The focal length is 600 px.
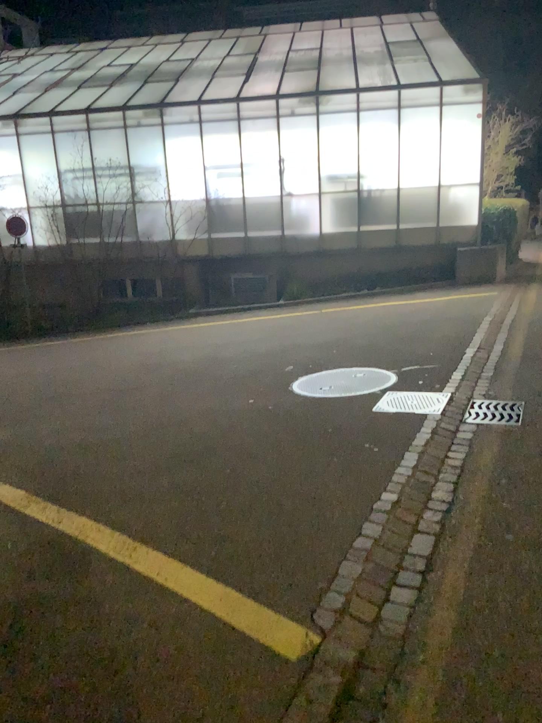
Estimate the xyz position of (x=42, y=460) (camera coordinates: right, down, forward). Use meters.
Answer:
(-1.63, 0.76, 4.31)

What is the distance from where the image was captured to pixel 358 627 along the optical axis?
2.24 meters

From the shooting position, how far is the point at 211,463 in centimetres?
389

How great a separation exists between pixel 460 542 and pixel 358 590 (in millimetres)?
614

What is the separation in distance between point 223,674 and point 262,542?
33.2 inches

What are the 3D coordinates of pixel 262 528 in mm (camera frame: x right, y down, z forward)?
(-36, 858, 2959)

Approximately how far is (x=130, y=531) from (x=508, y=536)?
183cm

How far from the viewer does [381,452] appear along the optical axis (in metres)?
3.79

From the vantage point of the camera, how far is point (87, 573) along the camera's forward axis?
2.69 meters

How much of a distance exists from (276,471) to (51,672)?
1787 millimetres

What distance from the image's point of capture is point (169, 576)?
2611 mm

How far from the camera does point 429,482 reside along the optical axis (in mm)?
3352

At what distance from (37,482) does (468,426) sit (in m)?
2.92

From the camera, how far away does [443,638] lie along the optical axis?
7.08 feet

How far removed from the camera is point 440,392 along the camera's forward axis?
16.0 feet

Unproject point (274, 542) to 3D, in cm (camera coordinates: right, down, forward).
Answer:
(2, 88, 281)

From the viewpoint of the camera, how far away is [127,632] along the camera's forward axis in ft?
7.40
